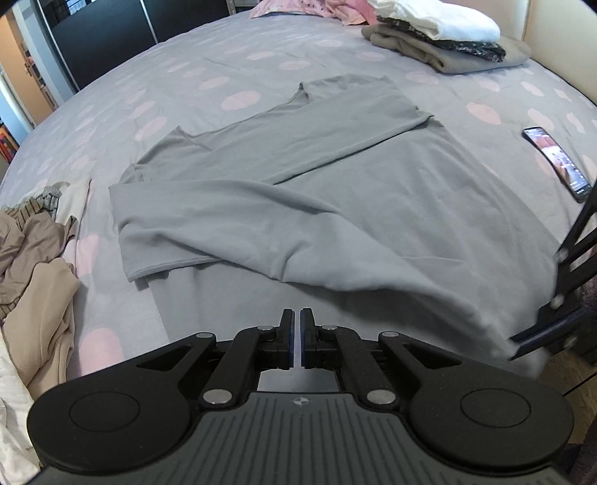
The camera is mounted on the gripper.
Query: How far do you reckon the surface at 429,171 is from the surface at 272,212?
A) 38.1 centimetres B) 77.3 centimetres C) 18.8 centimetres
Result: C)
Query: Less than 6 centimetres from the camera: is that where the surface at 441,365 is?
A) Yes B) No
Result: B)
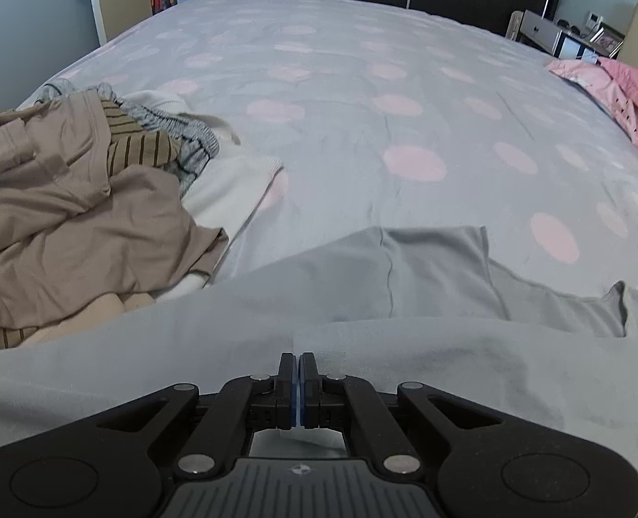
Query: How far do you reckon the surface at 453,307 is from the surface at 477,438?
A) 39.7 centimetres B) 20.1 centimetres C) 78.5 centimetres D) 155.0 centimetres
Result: B)
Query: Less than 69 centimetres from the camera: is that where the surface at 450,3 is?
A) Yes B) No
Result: B)
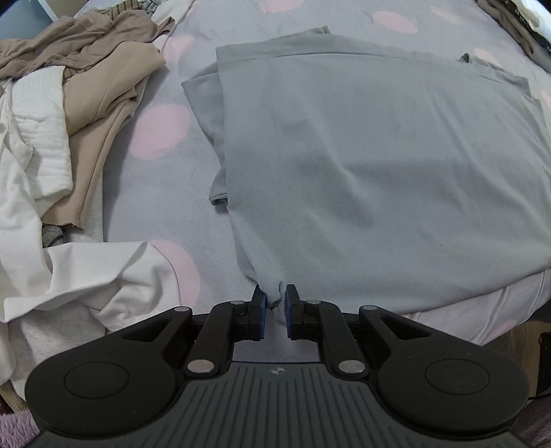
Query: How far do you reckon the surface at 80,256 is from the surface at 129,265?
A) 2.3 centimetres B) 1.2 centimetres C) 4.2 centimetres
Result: C)
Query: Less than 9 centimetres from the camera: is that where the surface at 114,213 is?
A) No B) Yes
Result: A)
